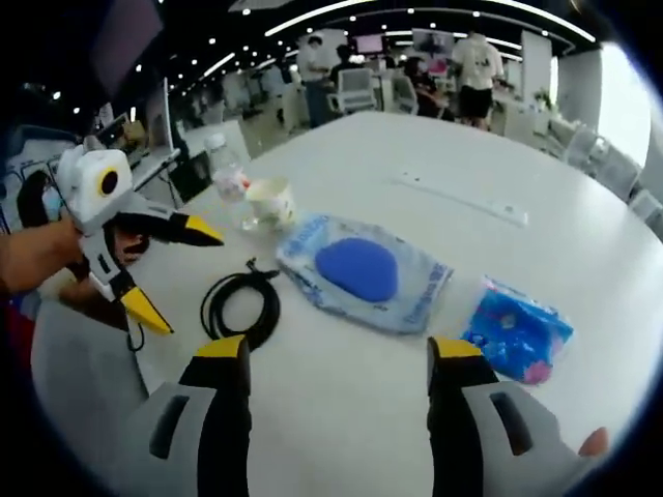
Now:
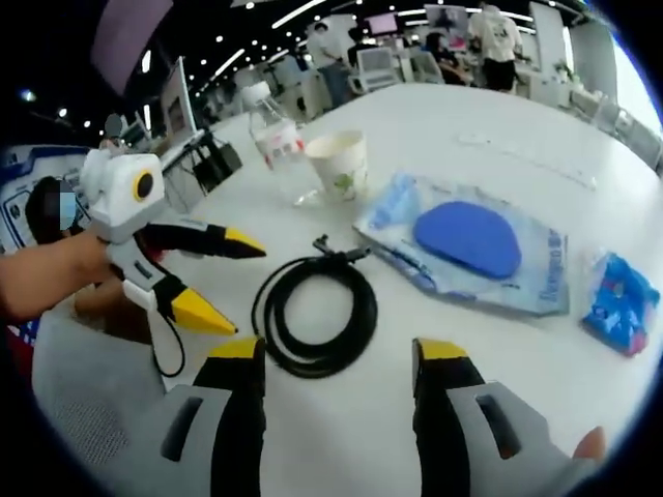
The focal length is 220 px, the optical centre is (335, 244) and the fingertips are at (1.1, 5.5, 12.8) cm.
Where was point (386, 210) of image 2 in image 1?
[299, 243]
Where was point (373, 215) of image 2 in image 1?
[288, 246]
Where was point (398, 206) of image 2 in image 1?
[309, 240]
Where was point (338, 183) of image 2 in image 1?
[268, 219]
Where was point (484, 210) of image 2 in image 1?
[377, 247]
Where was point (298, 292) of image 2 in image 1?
[232, 297]
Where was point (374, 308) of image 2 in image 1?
[277, 311]
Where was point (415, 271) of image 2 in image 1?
[309, 289]
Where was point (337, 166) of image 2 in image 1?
[266, 207]
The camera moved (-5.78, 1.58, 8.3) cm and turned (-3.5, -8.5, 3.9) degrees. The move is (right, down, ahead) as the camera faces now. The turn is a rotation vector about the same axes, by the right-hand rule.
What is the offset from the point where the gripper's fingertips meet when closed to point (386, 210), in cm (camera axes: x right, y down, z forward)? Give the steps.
Same point in image 1: (299, 243)
Lens distortion: small
With the camera's turn undone = (299, 243) rotated by (3.5, 8.5, -3.9) degrees = (331, 231)
Shift in x = 331 − 386 = -55 px
Pixels from centre = 331 − 335 = -4 px
Depth = (focal length × move right − pixels from centre × move ahead) ÷ shift = (220 × (-5.78) − (-4) × 8.3) ÷ (-55) = (-1271.6 − (-33.2)) ÷ (-55) = -1238.4 ÷ (-55) = 22.5 cm
Right of the camera = (x − centre x) × depth ÷ focal length = (386 − 335) × 22.5 ÷ 220 = 5.2 cm
Down from the camera = (y − centre y) × depth ÷ focal length = (210 − 244) × 22.5 ÷ 220 = -3.5 cm
From the fingertips = (right, down, depth) − fingertips = (5.2, -3.5, 22.5) − (1.1, 5.5, 12.8) = (4.1, -9.0, 9.7) cm
If I closed now, would that point be between the fingertips? no
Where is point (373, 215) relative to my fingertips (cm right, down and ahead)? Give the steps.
Same point in image 1: (288, 246)
Lens distortion: small
With the camera's turn undone = (288, 246) rotated by (3.5, 8.5, -3.9) degrees = (321, 235)
Shift in x = 321 − 373 = -52 px
Pixels from centre = 321 − 335 = -14 px
Depth = (focal length × move right − pixels from centre × move ahead) ÷ shift = (220 × (-5.78) − (-14) × 8.3) ÷ (-52) = (-1271.6 − (-116.2)) ÷ (-52) = -1155.4 ÷ (-52) = 22.2 cm
Right of the camera = (x − centre x) × depth ÷ focal length = (373 − 335) × 22.2 ÷ 220 = 3.8 cm
Down from the camera = (y − centre y) × depth ÷ focal length = (215 − 244) × 22.2 ÷ 220 = -2.9 cm
From the fingertips = (right, down, depth) − fingertips = (3.8, -2.9, 22.2) − (1.1, 5.5, 12.8) = (2.7, -8.4, 9.4) cm
If I closed now, would that point be between the fingertips? no
